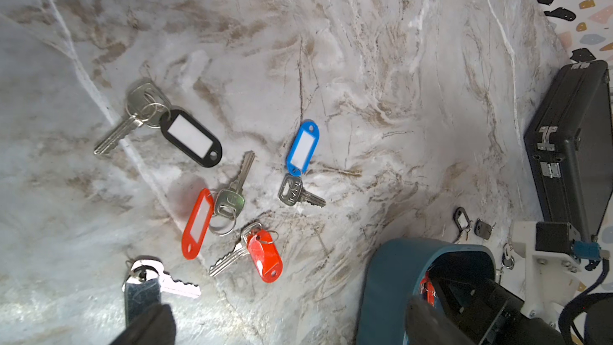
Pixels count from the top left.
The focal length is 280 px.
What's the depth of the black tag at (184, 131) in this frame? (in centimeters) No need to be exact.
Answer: 20
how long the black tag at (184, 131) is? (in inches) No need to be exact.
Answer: 2
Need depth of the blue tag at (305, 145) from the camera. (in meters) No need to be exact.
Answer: 0.25
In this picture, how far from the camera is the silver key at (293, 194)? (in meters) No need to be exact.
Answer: 0.25
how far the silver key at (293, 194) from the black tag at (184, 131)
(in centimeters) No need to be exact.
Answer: 11
